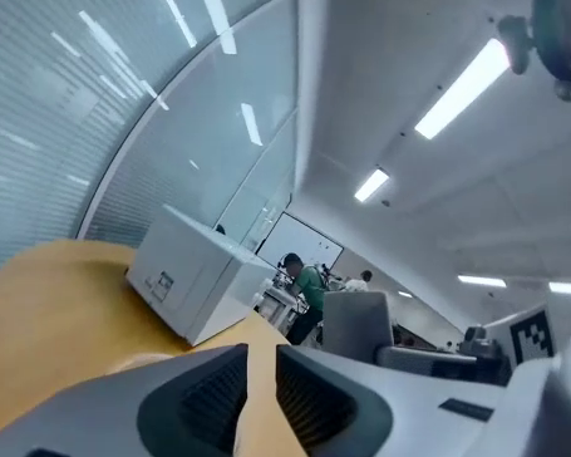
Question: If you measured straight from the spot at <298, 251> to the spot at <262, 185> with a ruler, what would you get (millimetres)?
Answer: roughly 1276 mm

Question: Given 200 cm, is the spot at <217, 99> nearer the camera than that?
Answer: yes

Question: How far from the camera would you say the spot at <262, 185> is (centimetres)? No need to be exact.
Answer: roughly 214 cm

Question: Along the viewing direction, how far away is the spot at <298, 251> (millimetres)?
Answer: roughly 2970 mm

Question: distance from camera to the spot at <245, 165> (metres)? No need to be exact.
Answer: roughly 1.52 m

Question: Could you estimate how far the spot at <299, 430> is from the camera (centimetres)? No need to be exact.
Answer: roughly 6 cm

